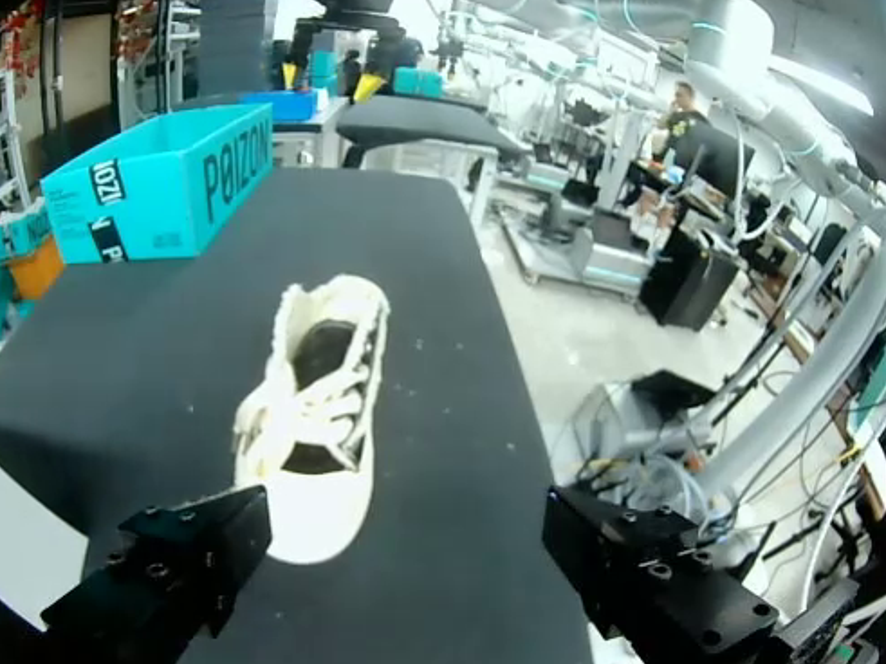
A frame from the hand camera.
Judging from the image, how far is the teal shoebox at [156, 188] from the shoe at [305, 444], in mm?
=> ~396mm
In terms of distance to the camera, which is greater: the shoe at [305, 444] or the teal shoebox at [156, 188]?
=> the teal shoebox
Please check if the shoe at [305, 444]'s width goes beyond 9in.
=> no
